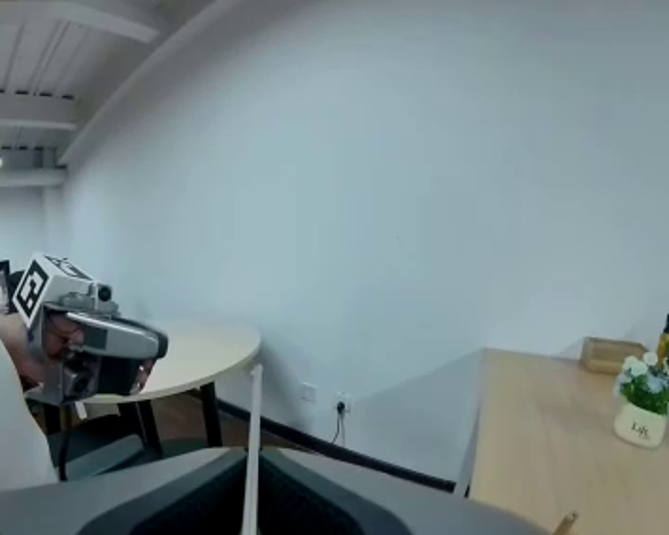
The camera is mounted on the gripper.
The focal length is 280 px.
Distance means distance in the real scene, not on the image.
Q1. How far apart, point to point, are the spot at pixel (285, 112) and the spot at pixel (342, 313)?
A1. 97.8 cm.

Q2. From where the camera is, is the spot at pixel (485, 330) the more distant one compared to the spot at pixel (285, 112)? True or false?
A2. False.

Q3. Distance of the spot at pixel (472, 89) from the lens?
A3. 96.6 cm.

Q4. In terms of depth, which comes first from the camera: the spot at pixel (342, 313) or the spot at pixel (74, 215)?
A4. The spot at pixel (342, 313).

Q5. From the camera, how far is the spot at pixel (187, 351)?
A5. 95.7 cm.

Q6. If you measured straight from the spot at pixel (485, 330) to the spot at pixel (74, 215) with a ruler, what would you get?
A6. 435.0 cm.

Q7. Give the depth of the spot at pixel (417, 104) relative to the camera.
A7. 105.7 cm.

